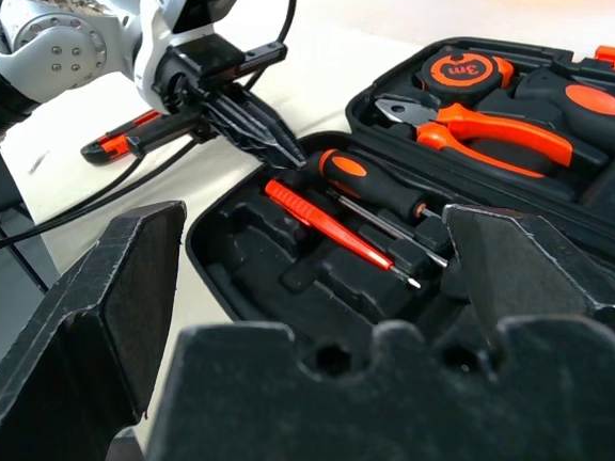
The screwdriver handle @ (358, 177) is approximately 2.4 centimetres in width.
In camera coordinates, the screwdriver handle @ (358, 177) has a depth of 26.4 centimetres.
